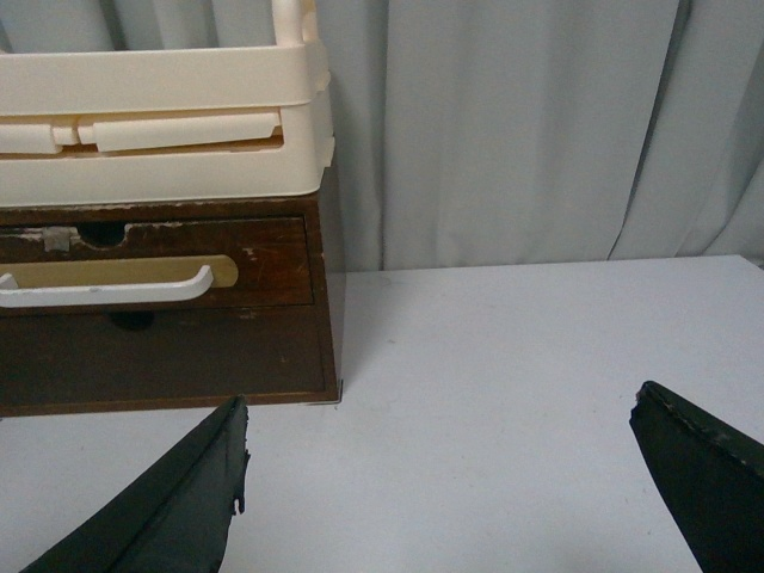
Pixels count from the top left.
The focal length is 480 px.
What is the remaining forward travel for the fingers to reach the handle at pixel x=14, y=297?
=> 9.3 in
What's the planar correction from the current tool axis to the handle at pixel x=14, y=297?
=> Left: 11.5 in, then down: 4.6 in
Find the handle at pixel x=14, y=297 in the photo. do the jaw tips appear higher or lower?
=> Lower
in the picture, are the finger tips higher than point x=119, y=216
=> No
